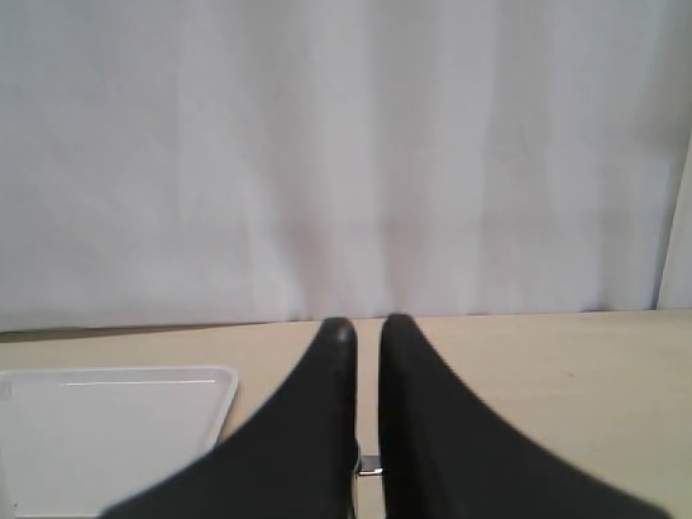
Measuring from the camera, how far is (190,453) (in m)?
0.51

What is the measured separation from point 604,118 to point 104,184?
0.53 metres

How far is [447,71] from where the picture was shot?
0.62 m

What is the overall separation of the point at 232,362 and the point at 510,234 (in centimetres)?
33.1

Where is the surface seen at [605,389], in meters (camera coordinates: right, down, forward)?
(0.234, 0.116, 0.576)

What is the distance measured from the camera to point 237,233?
677mm

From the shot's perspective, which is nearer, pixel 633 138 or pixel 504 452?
pixel 504 452

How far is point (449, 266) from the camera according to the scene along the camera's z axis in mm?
706

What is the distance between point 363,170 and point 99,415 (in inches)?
13.50

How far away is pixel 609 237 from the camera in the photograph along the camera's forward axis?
0.70 metres

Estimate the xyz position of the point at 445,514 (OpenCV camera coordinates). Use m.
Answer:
(0.009, 0.022, 0.056)

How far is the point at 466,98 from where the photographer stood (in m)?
0.64

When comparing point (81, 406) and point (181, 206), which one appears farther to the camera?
point (181, 206)

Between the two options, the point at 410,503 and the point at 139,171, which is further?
the point at 139,171

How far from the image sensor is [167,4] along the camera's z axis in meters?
0.58

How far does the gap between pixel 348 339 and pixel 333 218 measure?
573mm

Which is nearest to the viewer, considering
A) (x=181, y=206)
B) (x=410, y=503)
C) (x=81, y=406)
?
(x=410, y=503)

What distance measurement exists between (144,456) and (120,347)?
0.657 ft

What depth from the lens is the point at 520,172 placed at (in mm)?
669

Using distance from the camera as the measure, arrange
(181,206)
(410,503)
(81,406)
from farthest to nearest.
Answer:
(181,206) > (81,406) > (410,503)

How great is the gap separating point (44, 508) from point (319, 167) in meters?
0.38

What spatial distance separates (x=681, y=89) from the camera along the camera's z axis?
64.5cm

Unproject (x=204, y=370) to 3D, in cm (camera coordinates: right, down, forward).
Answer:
(-13.7, 10.6, 61.2)
